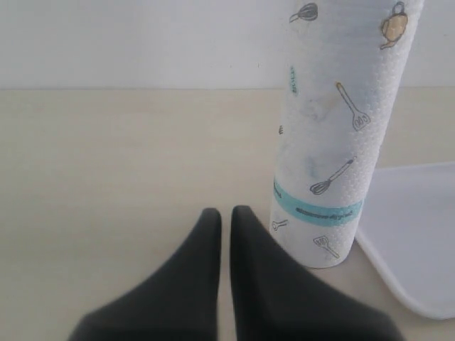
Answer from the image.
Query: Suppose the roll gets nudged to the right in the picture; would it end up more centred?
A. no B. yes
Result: A.
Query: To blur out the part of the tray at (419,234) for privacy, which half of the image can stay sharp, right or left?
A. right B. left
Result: B.
